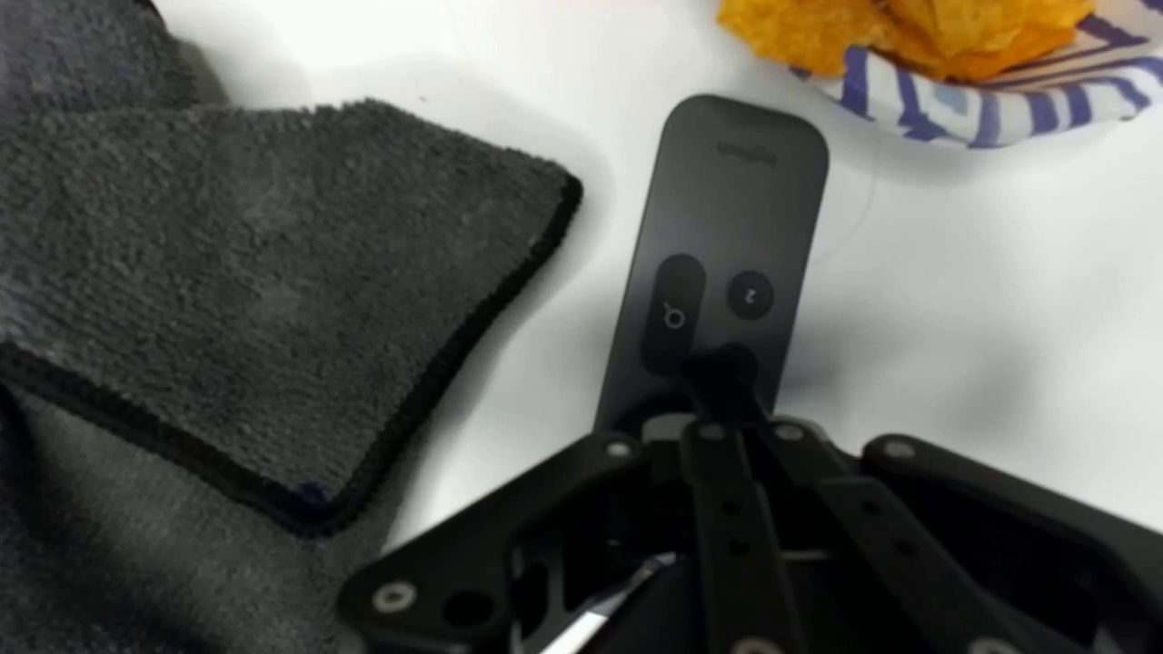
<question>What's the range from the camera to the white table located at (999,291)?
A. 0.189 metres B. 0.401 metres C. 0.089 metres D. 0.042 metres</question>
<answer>A.</answer>
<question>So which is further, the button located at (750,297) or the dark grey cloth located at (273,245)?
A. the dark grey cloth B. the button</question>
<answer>B.</answer>
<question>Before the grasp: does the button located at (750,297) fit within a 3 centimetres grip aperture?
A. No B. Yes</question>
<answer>B.</answer>
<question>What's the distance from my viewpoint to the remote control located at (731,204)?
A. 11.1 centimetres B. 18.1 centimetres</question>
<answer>B.</answer>
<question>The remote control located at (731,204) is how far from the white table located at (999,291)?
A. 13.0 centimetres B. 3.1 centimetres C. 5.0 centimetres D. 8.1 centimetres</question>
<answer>D.</answer>
